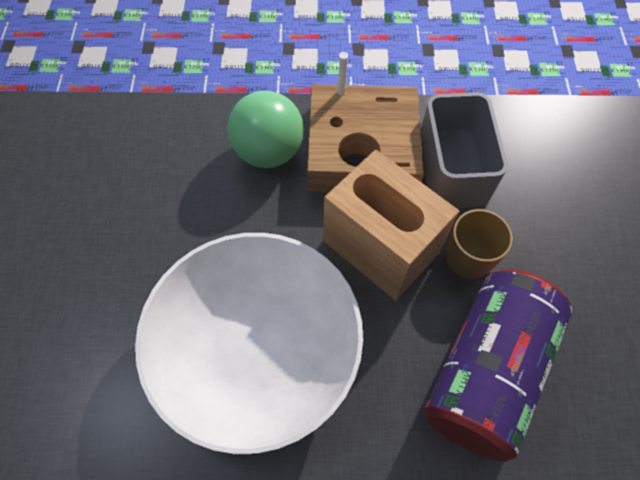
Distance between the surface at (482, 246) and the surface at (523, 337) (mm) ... 117
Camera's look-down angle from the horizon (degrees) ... 64
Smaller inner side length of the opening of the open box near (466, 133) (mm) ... 50
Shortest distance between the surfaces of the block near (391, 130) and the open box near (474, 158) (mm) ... 4
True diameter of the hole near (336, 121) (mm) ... 12
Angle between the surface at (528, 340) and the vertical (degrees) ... 79
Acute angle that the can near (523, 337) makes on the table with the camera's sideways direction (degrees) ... 60
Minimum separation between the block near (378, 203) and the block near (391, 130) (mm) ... 5
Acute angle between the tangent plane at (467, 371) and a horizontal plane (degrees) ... 38
